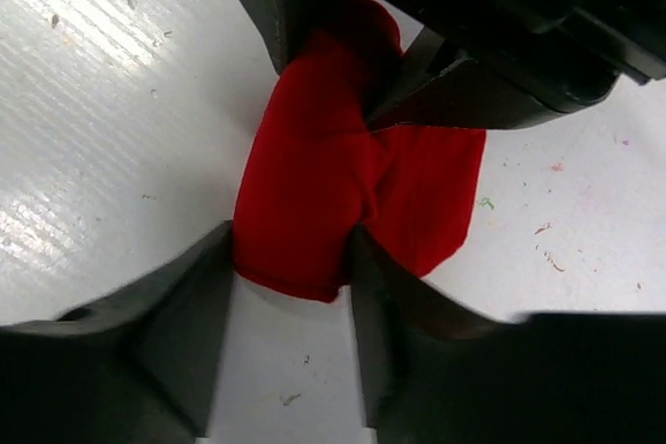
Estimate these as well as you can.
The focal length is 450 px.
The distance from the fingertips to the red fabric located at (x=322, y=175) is three centimetres.
